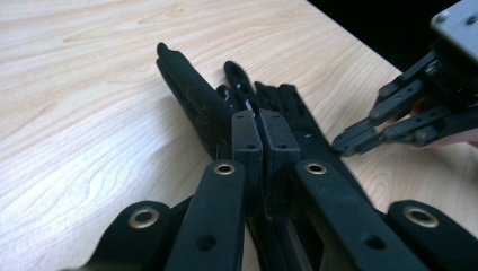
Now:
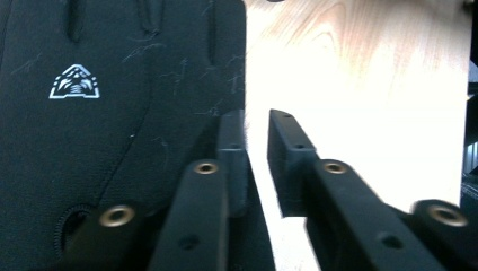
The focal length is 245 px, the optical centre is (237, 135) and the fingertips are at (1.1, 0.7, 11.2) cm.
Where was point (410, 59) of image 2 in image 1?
[445, 205]
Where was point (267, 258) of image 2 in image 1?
out of view
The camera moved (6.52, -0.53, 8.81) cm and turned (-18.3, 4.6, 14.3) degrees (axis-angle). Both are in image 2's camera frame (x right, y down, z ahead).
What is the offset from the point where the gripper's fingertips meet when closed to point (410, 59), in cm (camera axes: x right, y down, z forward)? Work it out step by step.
Match in image 1: (445, 205)
Lens distortion: small, but the point shifts too little to triangulate reliably
Estimated depth ≈ 18.7 cm
Right of the camera ≈ 13.4 cm
Down from the camera ≈ -5.8 cm
Offset = (right, down, depth) − fingertips = (13.4, -5.8, 18.7) − (1.1, 0.7, 11.2) = (12.3, -6.5, 7.5) cm
Between the fingers? no
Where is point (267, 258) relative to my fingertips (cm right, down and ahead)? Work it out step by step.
Match in image 1: out of view, so can't triangulate
Estimated depth ≈ 8.7 cm
Right of the camera = (x − centre x) × depth ÷ focal length = (267 − 237) × 8.7 ÷ 245 = 1.1 cm
Down from the camera = (y − centre y) × depth ÷ focal length = (258 − 135) × 8.7 ÷ 245 = 4.4 cm
Offset = (right, down, depth) − fingertips = (1.1, 4.4, 8.7) − (1.1, 0.7, 11.2) = (0.0, 3.7, -2.5) cm
Between the fingers? no
